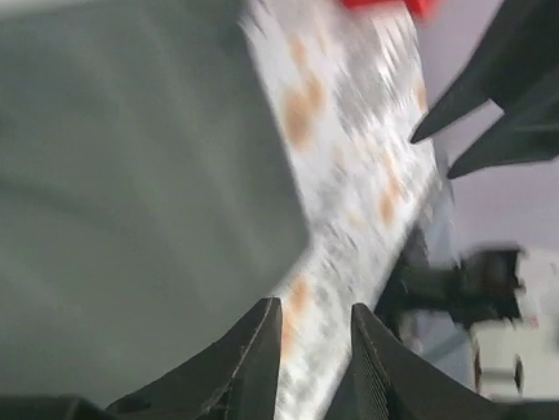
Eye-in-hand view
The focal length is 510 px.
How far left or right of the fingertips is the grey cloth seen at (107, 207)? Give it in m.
Left 0.101 metres
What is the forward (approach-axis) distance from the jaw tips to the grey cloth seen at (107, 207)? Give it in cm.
About 9.1 centimetres
